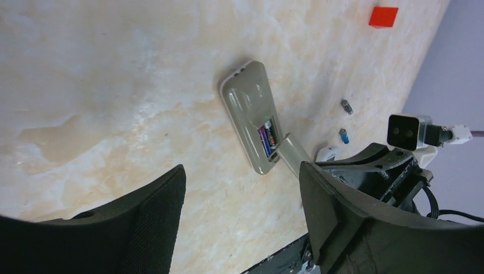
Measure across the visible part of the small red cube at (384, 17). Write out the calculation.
Real size ~ 3.2 cm
Endpoints: (371, 17), (395, 17)
Size in the image = 395 - 371 = 24 px
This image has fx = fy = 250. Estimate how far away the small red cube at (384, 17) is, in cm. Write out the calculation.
Depth = focal length * real size / size in the image = 250 * 3.2 / 24 = 33.3 cm
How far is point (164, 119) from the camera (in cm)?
19.4
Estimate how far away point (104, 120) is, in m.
0.164
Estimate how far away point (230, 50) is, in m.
0.213
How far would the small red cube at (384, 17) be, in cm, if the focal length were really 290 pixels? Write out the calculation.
Depth = focal length * real size / size in the image = 290 * 3.2 / 24 = 38.7 cm
